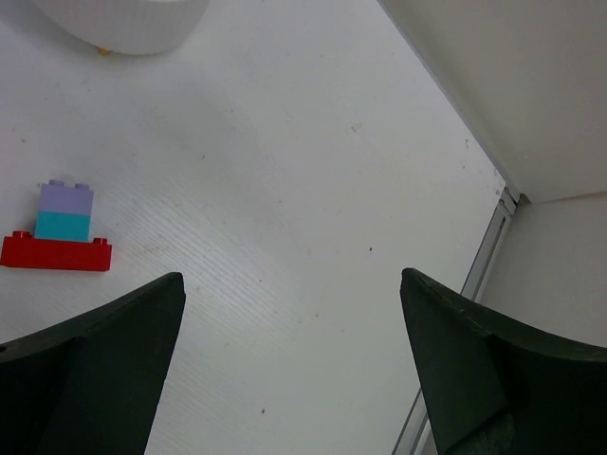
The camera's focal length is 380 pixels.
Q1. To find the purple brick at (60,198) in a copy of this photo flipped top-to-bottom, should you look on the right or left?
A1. left

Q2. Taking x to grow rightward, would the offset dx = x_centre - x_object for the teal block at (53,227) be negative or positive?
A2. positive

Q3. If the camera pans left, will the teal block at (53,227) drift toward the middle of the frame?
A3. yes

